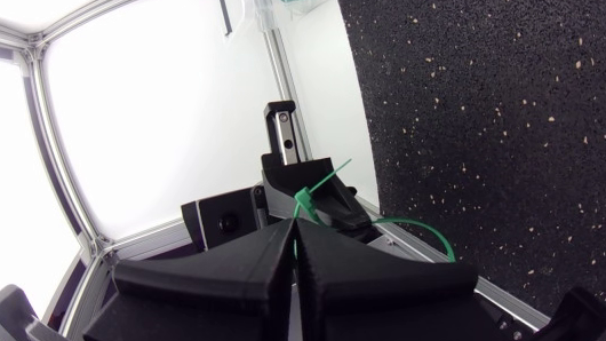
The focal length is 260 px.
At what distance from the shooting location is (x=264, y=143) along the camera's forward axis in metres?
0.790

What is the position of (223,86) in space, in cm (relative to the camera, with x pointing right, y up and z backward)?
(-22.9, 24.1, -69.8)

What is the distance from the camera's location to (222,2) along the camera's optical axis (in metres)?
0.508

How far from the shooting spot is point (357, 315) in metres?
0.041

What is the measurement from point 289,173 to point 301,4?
367 mm

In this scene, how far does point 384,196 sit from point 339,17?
1.122 feet

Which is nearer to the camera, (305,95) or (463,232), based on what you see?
(463,232)

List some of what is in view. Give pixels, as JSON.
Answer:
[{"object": "tie", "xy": [303, 200]}]

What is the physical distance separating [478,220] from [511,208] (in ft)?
0.191

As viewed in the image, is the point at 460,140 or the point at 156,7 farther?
the point at 156,7

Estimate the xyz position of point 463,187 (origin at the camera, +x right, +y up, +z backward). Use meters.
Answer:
(0.203, -0.024, -0.285)

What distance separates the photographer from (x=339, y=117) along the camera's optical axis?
56.2 cm

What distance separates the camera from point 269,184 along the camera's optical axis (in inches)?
6.23

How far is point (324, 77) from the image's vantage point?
551 mm

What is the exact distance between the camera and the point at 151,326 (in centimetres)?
3.4

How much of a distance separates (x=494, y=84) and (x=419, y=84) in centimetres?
11.2

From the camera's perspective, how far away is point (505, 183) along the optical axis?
0.723 feet
